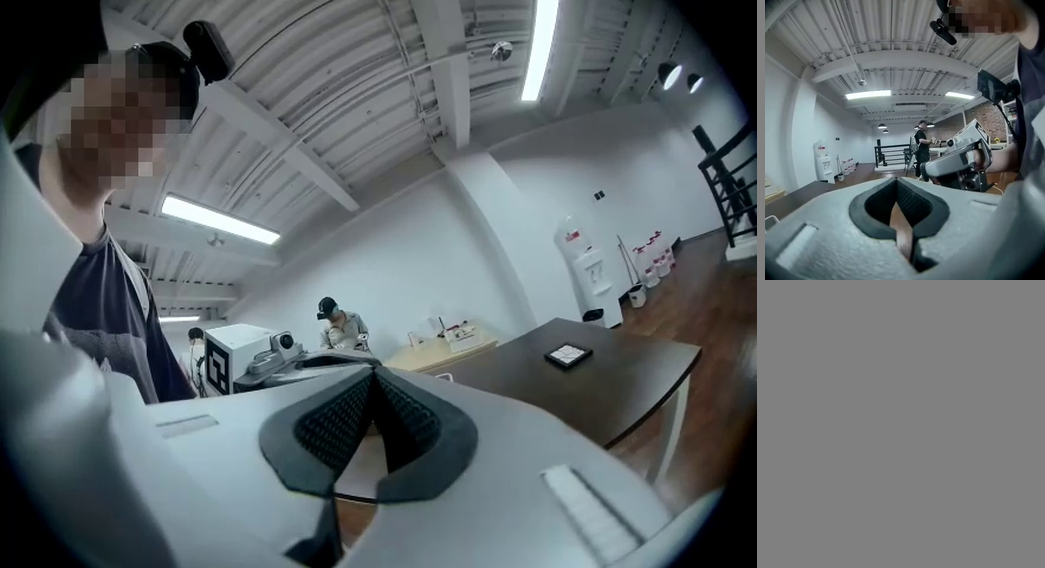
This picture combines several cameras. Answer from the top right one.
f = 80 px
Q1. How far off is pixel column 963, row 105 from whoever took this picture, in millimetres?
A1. Approximately 3633 millimetres.

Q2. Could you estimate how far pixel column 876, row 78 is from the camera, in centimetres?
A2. Pixel column 876, row 78 sits about 201.1 centimetres away.

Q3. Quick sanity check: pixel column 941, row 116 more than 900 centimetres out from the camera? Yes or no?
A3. no

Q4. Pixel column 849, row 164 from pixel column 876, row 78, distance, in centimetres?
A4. 326.0 centimetres or so.

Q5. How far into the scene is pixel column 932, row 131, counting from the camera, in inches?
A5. Maybe 193.7 inches.

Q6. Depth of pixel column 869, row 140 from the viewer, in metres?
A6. I'd estimate 4.511 metres.

